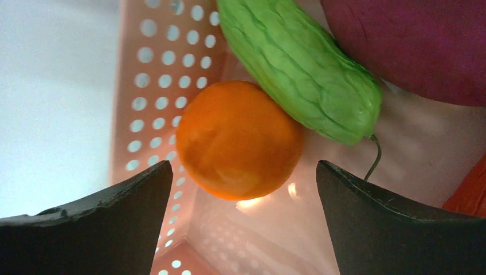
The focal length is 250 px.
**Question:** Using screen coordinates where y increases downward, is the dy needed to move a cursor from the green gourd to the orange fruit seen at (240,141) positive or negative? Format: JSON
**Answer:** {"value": "positive"}

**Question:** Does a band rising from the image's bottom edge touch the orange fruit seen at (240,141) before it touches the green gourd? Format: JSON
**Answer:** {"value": "yes"}

